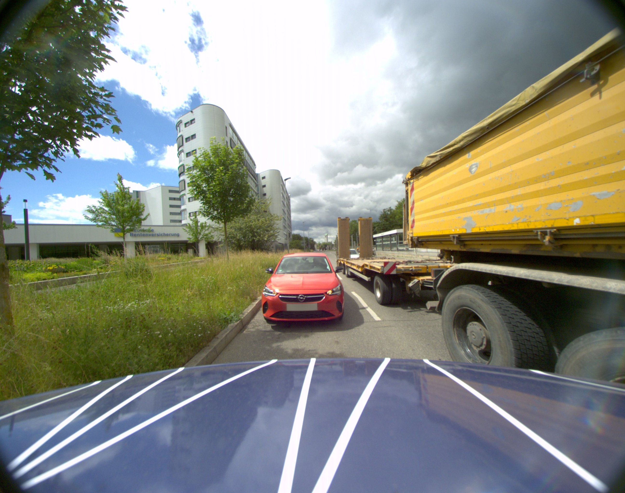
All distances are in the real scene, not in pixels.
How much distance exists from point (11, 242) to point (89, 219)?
2518 centimetres

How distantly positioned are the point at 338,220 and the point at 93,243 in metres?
40.4

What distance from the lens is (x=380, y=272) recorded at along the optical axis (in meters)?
5.49

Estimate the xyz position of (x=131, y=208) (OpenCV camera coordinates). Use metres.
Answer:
(-13.10, -2.91, 15.81)

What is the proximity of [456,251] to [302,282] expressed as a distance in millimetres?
3033

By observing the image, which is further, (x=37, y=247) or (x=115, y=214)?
(x=37, y=247)

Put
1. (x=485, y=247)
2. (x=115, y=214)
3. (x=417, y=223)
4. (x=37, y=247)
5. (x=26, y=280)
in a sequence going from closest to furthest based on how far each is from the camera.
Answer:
(x=485, y=247) < (x=417, y=223) < (x=26, y=280) < (x=115, y=214) < (x=37, y=247)

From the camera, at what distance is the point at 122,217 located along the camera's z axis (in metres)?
15.3

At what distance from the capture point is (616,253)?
3.88 ft

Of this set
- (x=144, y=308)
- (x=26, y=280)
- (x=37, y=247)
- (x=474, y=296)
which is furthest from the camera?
(x=37, y=247)

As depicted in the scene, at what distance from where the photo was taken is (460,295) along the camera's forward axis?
280 centimetres

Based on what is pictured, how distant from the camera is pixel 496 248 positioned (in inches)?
75.5

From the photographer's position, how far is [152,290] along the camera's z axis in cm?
579

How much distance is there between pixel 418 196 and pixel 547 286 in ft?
5.77

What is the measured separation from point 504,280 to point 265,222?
18932 mm

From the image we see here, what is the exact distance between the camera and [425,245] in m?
3.03

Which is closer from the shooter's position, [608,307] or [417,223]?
[608,307]

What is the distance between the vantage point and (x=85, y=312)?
411 centimetres

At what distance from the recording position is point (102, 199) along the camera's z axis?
1545 centimetres

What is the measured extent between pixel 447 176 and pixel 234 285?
653 centimetres

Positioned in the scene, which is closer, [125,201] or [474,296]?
[474,296]

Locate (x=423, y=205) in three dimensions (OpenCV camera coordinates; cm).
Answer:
(154, -61, 308)

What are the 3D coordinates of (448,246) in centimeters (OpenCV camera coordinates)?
(161, -3, 263)
